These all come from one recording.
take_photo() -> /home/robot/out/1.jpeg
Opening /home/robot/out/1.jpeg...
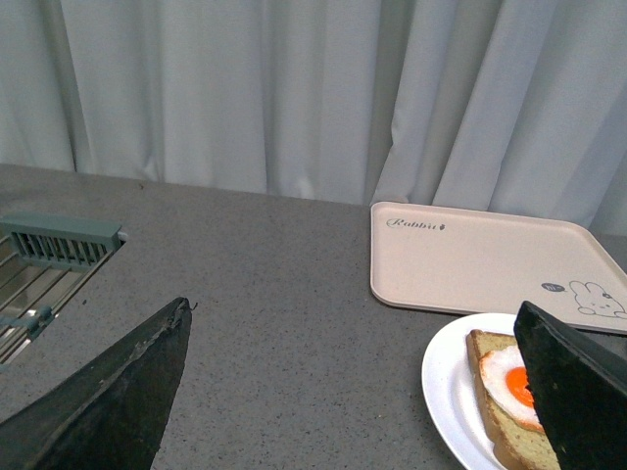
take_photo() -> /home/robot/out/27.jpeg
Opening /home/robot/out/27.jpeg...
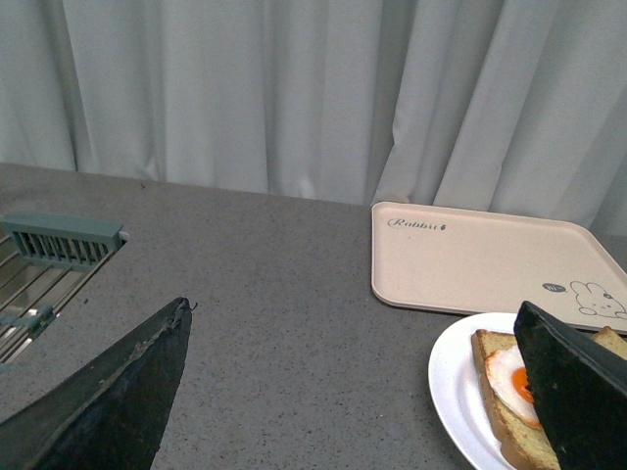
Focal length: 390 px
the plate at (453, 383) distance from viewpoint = 38 centimeters.
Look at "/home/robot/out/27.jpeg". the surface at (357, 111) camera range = 62 centimeters.
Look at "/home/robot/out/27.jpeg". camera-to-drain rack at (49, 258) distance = 62 centimeters.
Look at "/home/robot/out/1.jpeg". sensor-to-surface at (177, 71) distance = 63 centimeters.
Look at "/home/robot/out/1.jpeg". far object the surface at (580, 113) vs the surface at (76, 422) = The surface at (580, 113).
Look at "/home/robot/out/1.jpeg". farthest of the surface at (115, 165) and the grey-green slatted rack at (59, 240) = The surface at (115, 165).
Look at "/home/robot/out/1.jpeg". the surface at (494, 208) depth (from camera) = 69 centimeters.
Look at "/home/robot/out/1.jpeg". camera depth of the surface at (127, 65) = 65 centimeters.
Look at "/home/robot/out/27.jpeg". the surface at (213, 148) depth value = 70 centimeters.
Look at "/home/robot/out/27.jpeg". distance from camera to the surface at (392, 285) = 53 centimeters.
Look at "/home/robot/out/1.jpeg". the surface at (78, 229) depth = 59 centimeters.
